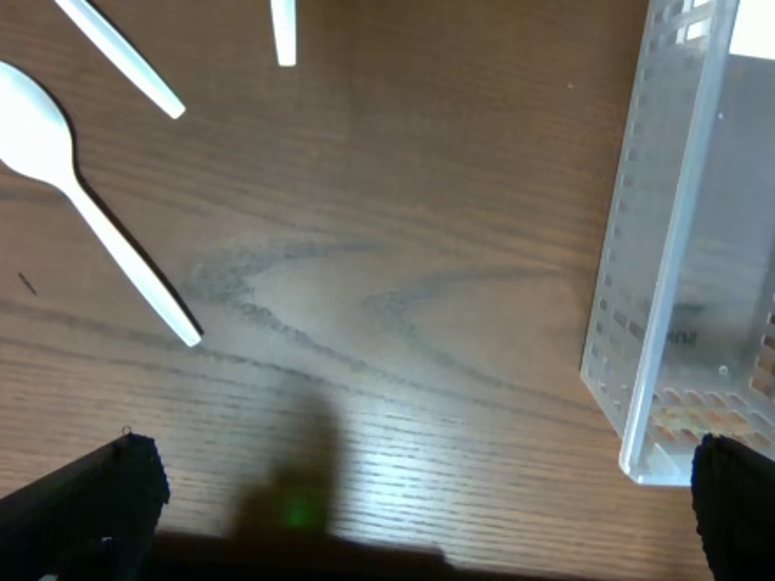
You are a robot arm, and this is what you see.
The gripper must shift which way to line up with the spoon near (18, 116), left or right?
left
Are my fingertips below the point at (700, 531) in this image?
no
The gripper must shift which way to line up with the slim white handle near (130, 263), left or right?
left
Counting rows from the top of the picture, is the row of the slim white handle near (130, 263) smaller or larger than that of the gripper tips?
smaller
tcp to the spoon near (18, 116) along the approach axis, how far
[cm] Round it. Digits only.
20
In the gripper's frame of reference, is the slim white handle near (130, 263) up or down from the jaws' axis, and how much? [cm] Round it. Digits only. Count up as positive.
-5
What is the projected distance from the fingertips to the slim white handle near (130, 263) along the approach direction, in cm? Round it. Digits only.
19
